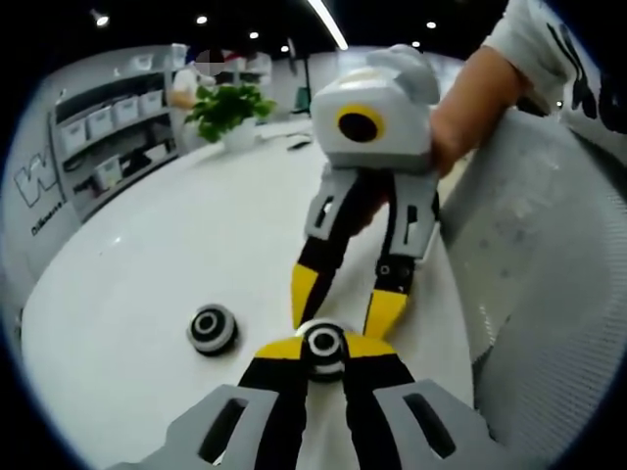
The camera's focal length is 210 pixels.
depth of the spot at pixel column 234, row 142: 27.3 inches
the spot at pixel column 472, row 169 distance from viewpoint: 8.1 inches
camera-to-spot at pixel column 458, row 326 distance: 5.2 inches
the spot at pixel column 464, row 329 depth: 5.0 inches
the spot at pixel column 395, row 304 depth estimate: 4.7 inches
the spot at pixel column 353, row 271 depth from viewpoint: 7.5 inches
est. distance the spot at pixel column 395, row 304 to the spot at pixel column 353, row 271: 2.9 inches
